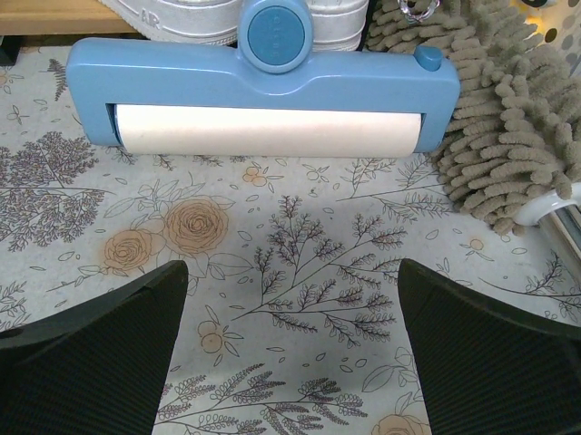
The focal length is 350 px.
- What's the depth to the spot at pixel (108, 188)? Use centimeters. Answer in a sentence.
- The estimated depth of the spot at pixel (108, 188) from the camera is 22.2 centimeters.
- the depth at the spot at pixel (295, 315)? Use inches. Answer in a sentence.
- The spot at pixel (295, 315) has a depth from the camera of 7.6 inches.
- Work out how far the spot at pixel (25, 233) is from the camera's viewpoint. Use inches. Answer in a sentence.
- Seen from the camera, the spot at pixel (25, 233) lies at a depth of 8.0 inches.
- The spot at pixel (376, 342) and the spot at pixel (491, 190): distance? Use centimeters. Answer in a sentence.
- The direct distance between the spot at pixel (376, 342) and the spot at pixel (491, 190) works out to 11.0 centimeters.
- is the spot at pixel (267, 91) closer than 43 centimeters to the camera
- Yep
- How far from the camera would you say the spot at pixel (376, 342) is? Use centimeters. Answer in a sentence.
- Looking through the camera, the spot at pixel (376, 342) is about 18.9 centimeters away.
